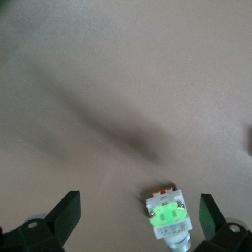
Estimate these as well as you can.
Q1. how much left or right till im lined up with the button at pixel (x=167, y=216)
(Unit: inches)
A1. right by 0.9 inches

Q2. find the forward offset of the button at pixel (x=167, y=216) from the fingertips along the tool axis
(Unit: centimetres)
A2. ~2.8 centimetres

